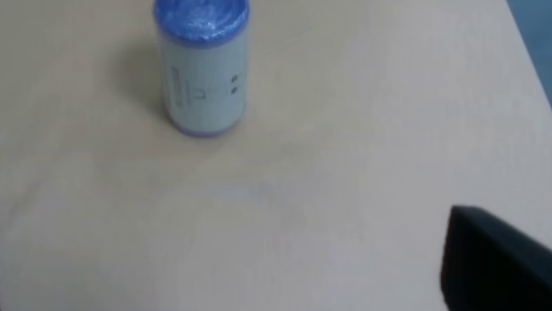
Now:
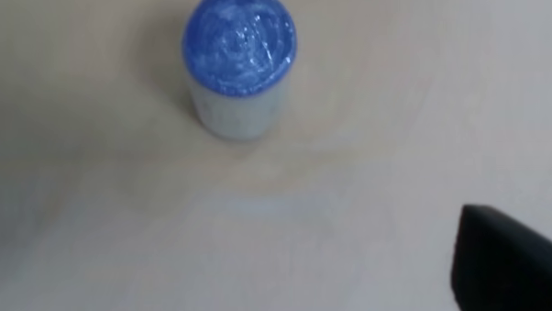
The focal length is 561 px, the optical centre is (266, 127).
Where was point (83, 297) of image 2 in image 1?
[54, 275]
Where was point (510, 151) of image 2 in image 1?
[451, 140]
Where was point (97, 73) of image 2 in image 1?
[80, 90]
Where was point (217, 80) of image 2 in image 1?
[183, 30]
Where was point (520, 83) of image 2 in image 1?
[452, 88]
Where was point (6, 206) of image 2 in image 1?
out of view
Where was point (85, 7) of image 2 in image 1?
[73, 43]
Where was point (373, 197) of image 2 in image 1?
[333, 180]
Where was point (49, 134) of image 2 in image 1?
[32, 137]
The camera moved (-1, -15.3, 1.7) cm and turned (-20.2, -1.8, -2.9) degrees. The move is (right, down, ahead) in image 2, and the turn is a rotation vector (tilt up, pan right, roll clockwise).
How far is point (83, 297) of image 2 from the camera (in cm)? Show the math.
Same point in image 1: (54, 275)
Lens distortion: small
Without the rotation = (54, 275) rotated by (20.2, 1.8, 2.9) degrees = (77, 63)
Parallax in y = 63 - 297 = -234 px
Pixels from centre = 63 - 127 = -64 px
Depth = (focal length * move down - pixels from centre * move ahead) / parallax = (561 * (-15.3) - (-64) * 1.7) / (-234) = (-8583.3 - (-108.8)) / (-234) = -8474.5 / (-234) = 36.2 cm
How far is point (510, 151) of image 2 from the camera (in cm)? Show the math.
Same point in image 1: (451, 140)
Lens distortion: small
Without the rotation = (451, 140) rotated by (20.2, 1.8, 2.9) degrees = (486, -55)
Parallax in y = -55 - 151 = -206 px
Pixels from centre = -55 - 127 = -182 px
Depth = (focal length * move down - pixels from centre * move ahead) / parallax = (561 * (-15.3) - (-182) * 1.7) / (-206) = (-8583.3 - (-309.4)) / (-206) = -8273.9 / (-206) = 40.2 cm
